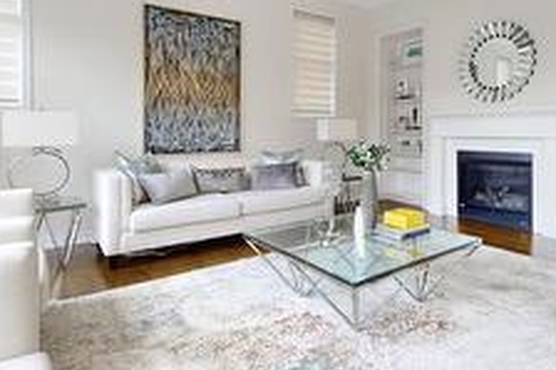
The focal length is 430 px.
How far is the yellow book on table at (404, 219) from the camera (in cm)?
271.1
